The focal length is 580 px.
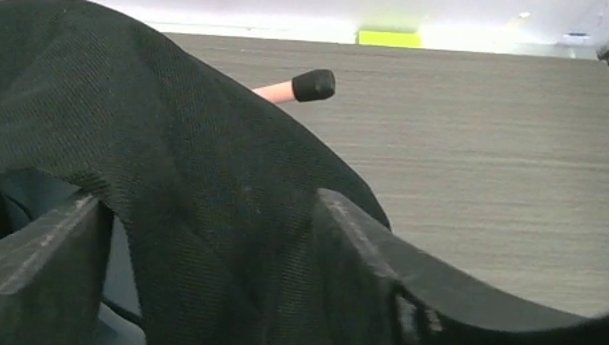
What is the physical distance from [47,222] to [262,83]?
1.864 feet

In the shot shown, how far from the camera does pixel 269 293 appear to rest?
180mm

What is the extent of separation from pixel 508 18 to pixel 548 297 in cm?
32.6

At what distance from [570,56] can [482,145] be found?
18.9 cm

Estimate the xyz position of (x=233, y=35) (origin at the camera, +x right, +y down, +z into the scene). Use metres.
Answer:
(-0.089, -0.168, 0.694)

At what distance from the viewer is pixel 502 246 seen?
0.615m

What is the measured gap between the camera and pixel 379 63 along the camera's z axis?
70.3cm

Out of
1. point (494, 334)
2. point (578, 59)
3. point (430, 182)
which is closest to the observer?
point (494, 334)

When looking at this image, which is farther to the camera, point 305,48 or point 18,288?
point 305,48

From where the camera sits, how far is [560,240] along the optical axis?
0.628 meters

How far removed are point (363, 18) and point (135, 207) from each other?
23.97 inches

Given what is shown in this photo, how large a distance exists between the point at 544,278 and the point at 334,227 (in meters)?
0.539

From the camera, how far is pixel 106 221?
0.138 metres

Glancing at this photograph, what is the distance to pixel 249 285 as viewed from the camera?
0.576ft

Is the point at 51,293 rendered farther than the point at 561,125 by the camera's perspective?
No

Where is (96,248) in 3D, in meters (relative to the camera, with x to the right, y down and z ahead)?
(-0.048, 0.018, 0.130)

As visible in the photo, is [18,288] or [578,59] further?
[578,59]

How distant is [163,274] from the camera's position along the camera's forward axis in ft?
0.500

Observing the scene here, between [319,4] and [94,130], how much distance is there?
57.0 centimetres

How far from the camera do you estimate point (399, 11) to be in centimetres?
70.2

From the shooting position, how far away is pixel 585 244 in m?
0.631

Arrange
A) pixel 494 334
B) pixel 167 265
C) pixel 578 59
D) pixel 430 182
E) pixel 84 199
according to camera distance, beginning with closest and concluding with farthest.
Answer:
pixel 494 334 < pixel 84 199 < pixel 167 265 < pixel 430 182 < pixel 578 59

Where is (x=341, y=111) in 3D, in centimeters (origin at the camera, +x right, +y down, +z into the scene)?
(3.9, -6.9, 66.2)
